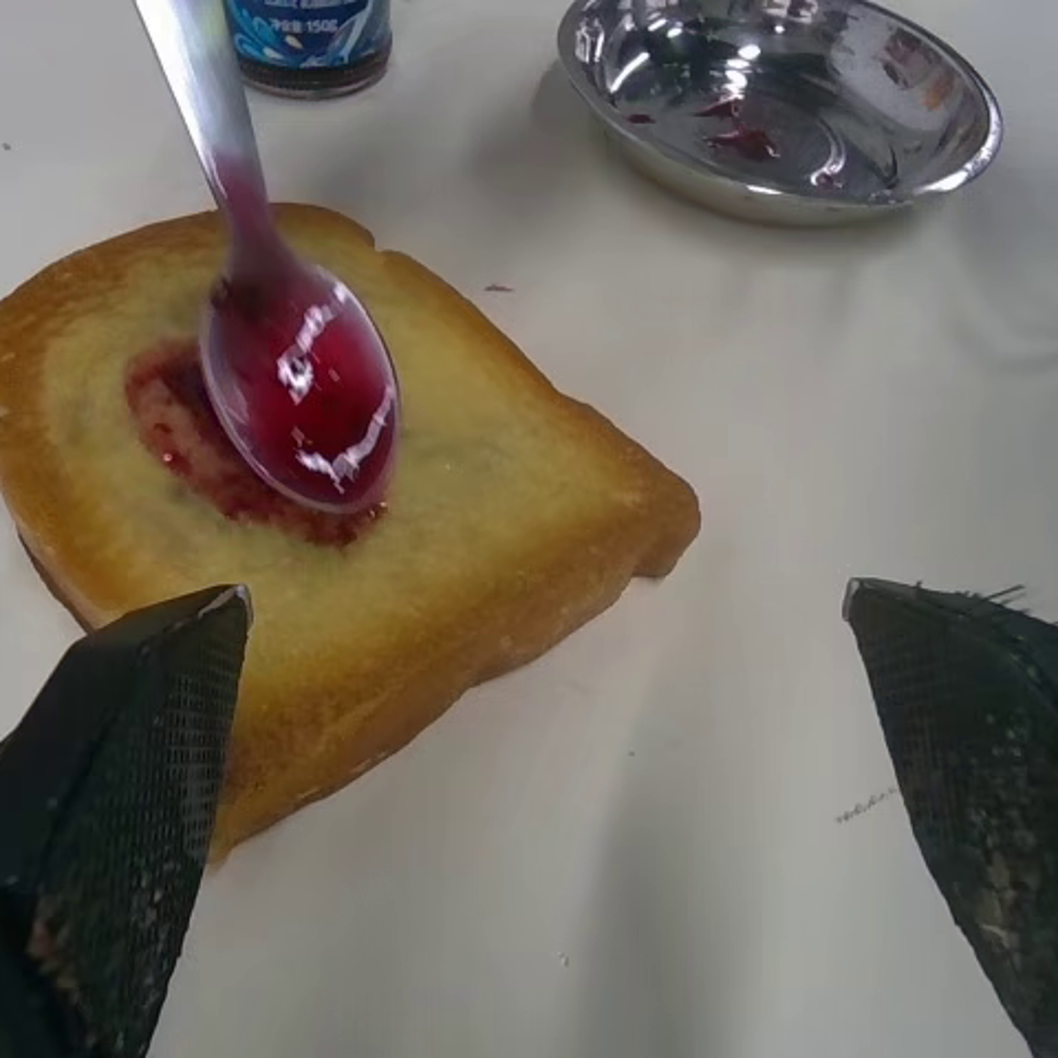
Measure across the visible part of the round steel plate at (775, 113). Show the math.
Physical size: about 12.7 cm
Edge pixels: (591, 113), (999, 113)
Size in the image = 999 - 591 = 408 px
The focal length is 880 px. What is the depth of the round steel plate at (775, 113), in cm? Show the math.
Depth = focal length * physical size / size in the image = 880 * 12.7 / 408 = 27.4 cm
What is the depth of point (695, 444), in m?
0.212
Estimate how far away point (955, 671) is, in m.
0.081
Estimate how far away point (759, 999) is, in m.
0.142
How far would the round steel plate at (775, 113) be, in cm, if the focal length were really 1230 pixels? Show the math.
Depth = focal length * physical size / size in the image = 1230 * 12.7 / 408 = 38.3 cm
